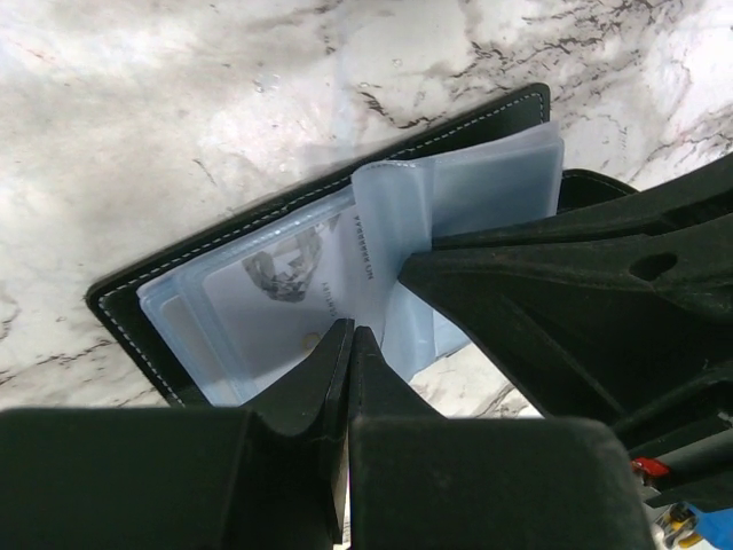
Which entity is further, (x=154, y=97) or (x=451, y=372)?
(x=451, y=372)

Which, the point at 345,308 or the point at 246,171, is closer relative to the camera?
the point at 246,171

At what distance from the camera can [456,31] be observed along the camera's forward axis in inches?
5.21

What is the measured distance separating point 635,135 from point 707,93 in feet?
0.157

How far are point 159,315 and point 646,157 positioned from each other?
0.719ft

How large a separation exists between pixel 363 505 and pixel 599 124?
198 millimetres

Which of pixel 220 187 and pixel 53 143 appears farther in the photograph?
pixel 220 187

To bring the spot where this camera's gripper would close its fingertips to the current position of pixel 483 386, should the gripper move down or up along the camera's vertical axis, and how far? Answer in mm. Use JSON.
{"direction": "down", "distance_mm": 39}

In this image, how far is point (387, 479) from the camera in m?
0.030

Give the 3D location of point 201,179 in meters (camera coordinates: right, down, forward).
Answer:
(-0.045, -0.027, 0.118)

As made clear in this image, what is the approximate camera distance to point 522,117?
0.156m

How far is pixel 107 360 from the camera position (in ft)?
0.427

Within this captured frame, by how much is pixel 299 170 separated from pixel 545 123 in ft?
0.274

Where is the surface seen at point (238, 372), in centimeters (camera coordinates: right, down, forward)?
(-4.1, 2.9, 14.1)

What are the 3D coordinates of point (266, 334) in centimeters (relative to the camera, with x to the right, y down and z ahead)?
(-3.2, 1.6, 13.8)

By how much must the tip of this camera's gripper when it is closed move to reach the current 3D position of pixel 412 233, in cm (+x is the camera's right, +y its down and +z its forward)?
(2.1, -3.4, 0.0)

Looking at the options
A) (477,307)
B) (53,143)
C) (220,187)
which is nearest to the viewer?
(53,143)

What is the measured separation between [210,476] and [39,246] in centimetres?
10.5

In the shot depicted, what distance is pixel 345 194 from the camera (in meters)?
0.135

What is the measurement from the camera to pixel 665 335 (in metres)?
0.107

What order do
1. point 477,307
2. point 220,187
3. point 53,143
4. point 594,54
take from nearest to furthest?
point 53,143, point 220,187, point 477,307, point 594,54

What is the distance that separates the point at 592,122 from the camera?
0.181 meters

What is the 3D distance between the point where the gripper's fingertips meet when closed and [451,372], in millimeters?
90

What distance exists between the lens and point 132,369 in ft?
0.445

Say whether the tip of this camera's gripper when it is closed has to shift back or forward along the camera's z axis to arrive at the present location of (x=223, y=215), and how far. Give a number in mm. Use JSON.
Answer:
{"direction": "back", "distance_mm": 23}

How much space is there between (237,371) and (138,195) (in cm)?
6.0

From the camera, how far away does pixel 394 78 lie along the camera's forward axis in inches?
5.13
